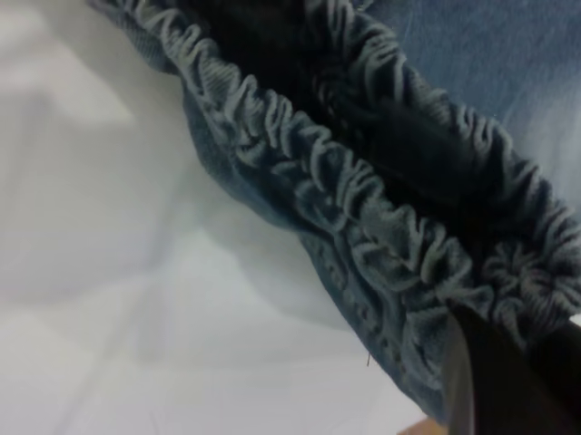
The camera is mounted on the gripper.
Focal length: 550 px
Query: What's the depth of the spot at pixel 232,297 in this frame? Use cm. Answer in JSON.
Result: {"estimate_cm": 24.4}
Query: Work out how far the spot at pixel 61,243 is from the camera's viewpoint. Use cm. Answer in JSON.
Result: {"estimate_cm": 19.5}
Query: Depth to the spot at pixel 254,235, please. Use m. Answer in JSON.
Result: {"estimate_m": 0.239}
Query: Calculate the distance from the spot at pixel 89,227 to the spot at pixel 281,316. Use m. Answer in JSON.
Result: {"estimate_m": 0.102}
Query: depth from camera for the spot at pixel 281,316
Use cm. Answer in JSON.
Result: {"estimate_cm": 26.3}
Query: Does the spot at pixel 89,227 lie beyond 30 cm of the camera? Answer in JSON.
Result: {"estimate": false}
